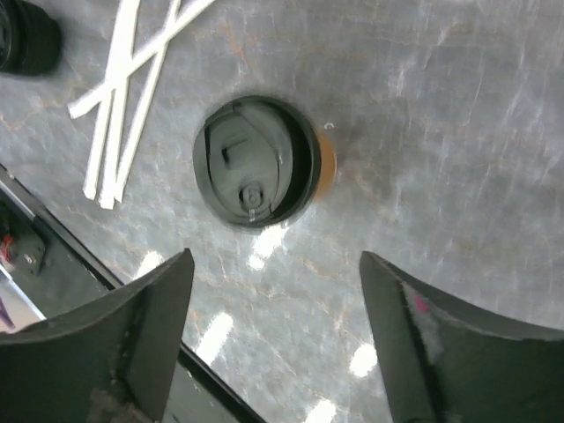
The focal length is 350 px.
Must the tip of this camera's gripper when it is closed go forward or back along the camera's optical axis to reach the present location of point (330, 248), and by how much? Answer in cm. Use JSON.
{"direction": "forward", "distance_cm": 15.2}

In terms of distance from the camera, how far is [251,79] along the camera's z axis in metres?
0.317

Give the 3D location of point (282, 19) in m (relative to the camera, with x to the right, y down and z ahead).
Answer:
(0.002, -0.168, 0.299)

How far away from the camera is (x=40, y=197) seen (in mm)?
470

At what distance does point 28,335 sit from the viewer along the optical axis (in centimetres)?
6.5

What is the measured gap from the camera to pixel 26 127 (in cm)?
46.9

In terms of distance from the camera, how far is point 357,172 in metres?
0.285

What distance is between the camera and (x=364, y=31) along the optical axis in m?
0.271

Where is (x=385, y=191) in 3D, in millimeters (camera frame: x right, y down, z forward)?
(84, -17, 277)

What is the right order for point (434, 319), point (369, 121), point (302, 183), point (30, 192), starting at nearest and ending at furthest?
point (434, 319), point (302, 183), point (369, 121), point (30, 192)

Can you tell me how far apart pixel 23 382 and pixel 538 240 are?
0.286 meters

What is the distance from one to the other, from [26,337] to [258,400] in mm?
333

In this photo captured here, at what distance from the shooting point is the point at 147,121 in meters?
0.375

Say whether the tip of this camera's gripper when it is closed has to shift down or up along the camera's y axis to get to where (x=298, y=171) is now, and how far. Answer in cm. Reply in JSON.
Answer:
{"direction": "up", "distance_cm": 4.4}

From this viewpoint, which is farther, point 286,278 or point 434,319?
point 286,278

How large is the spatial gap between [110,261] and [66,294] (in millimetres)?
103

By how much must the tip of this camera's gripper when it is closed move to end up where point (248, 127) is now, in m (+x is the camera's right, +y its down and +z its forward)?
(-0.017, -0.071, 0.057)

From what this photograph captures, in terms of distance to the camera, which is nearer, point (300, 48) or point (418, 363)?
point (418, 363)

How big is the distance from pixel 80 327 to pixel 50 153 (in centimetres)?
47.2

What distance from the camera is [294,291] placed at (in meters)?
0.320

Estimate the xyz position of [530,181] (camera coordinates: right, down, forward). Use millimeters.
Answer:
(173, -21, 235)

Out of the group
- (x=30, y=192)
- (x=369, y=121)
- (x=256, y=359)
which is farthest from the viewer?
(x=30, y=192)

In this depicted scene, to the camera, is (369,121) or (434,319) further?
(369,121)

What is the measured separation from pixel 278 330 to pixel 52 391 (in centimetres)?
28.8

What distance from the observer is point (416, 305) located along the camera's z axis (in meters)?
0.089

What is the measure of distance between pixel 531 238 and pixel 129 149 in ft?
1.270

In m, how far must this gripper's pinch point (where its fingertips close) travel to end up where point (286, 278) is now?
0.178
